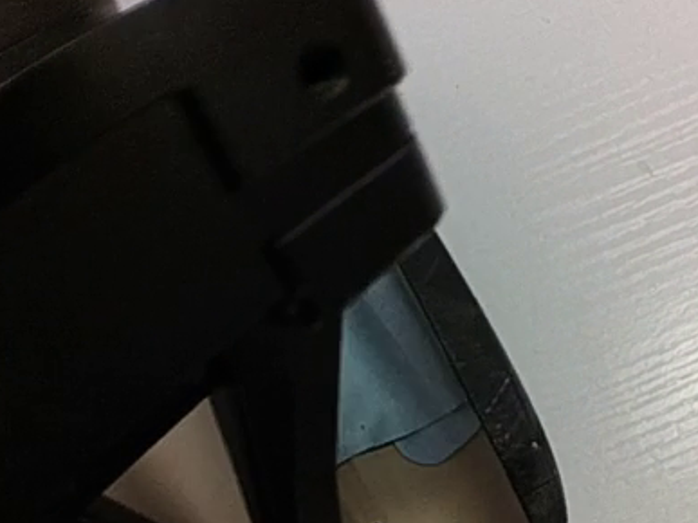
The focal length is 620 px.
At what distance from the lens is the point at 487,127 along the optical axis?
17.6cm

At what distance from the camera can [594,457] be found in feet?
0.426

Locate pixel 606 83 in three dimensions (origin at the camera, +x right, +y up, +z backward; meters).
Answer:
(0.076, 0.055, -0.168)

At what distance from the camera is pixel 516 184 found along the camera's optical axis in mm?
165

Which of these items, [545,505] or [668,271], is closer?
[545,505]

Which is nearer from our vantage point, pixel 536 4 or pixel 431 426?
pixel 431 426

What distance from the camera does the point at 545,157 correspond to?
165mm

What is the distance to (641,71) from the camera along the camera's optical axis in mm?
166

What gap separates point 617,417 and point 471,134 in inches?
3.60

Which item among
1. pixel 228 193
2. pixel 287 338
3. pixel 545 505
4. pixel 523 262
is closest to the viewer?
pixel 228 193

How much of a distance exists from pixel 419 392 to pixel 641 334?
0.056m

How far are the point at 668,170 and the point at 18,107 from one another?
6.18 inches

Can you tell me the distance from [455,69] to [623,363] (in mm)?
106

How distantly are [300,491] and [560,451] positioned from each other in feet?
0.250

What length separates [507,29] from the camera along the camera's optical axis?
0.620ft

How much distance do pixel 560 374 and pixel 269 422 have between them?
8.9cm

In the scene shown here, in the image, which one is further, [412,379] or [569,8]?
[569,8]

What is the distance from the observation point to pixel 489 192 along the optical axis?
0.550 feet

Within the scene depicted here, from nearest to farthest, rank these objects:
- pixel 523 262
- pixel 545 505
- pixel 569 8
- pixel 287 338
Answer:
1. pixel 287 338
2. pixel 545 505
3. pixel 523 262
4. pixel 569 8

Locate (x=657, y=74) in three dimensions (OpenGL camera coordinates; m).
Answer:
(0.091, 0.058, -0.163)

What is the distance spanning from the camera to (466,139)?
0.177 meters

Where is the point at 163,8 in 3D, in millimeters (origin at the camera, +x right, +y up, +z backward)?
(-14, 18, -41)

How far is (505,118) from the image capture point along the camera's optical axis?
17.5 cm
